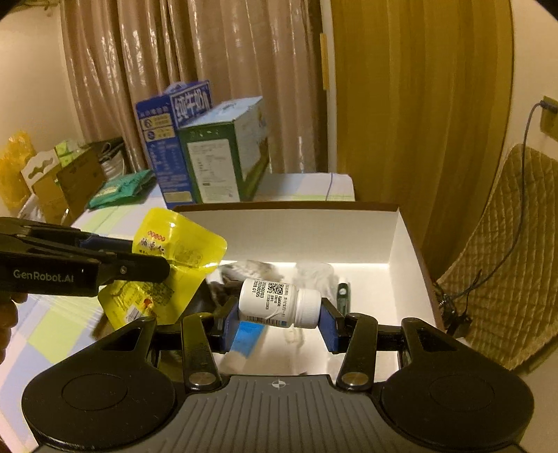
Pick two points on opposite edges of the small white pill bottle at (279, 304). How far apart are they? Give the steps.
Physical size ~ 2.3 cm
Opposite edges: (276, 326), (282, 283)
Size in pixels = sqrt((282 - 276)**2 + (326 - 283)**2) = 43 px
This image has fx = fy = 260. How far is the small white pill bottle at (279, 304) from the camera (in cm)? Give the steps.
Distance = focal length * physical size / size in pixels = 260 * 2.3 / 43 = 13.9 cm
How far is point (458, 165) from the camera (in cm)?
56.9
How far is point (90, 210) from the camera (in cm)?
66.7
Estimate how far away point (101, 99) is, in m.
1.348
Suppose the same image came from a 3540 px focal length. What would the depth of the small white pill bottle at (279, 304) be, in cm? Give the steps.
Distance = focal length * physical size / size in pixels = 3540 * 2.3 / 43 = 189.3 cm
